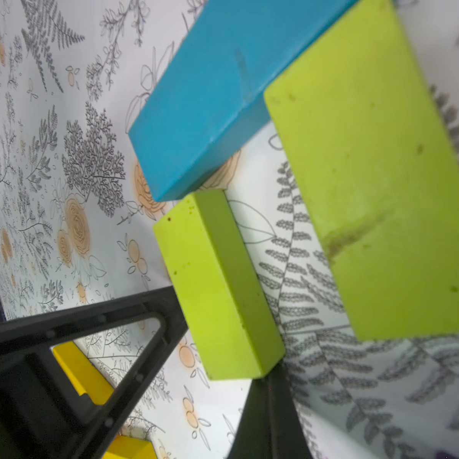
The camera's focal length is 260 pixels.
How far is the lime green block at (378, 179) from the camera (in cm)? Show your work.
Real span: about 5.9 cm
Edges: (320, 37), (442, 333)
Apparent span = sqrt((442 - 320)^2 + (333 - 37)^2) = 320 px
Depth = focal length * real span / apparent span = 260 * 5.9 / 320 = 4.8 cm
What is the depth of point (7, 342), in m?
0.085
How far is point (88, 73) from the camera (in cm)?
13.8
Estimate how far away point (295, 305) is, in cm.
8.5
